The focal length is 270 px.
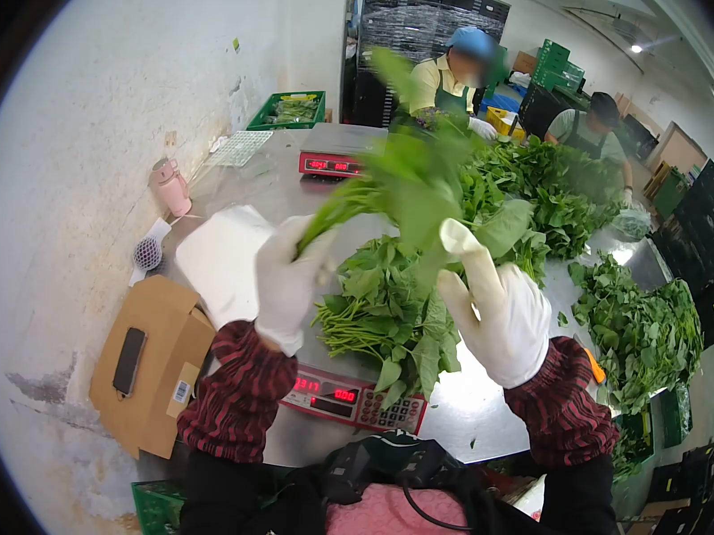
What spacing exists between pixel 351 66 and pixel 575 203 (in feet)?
9.736

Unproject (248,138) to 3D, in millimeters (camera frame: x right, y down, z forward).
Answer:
(-538, -629, 1154)

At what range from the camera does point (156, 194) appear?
2.529 feet

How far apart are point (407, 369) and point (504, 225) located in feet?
1.005

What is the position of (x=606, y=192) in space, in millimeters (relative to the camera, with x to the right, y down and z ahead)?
(1119, -371, 819)

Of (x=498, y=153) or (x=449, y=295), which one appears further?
(x=498, y=153)

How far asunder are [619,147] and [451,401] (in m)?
1.880

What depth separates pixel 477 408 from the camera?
53.8 centimetres

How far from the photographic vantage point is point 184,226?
34.62 inches

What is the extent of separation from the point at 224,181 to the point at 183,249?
0.386 metres

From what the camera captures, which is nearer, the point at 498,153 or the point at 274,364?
the point at 274,364

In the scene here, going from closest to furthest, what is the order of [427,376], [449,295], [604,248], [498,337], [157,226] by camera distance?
[498,337]
[449,295]
[427,376]
[157,226]
[604,248]

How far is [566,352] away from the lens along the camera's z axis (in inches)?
8.10

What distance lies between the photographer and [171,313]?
1.752 ft

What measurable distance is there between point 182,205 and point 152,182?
0.157m

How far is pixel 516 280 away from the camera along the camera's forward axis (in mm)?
167

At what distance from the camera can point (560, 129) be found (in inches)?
46.98

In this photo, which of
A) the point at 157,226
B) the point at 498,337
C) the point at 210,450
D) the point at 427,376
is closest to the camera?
the point at 498,337

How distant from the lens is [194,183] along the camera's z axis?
974 millimetres

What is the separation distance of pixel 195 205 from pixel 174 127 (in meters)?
0.346

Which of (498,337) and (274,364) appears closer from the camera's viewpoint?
(498,337)

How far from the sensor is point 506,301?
6.20 inches

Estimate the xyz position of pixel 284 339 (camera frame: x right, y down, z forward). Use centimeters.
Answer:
(-6.9, 6.7, 24.6)
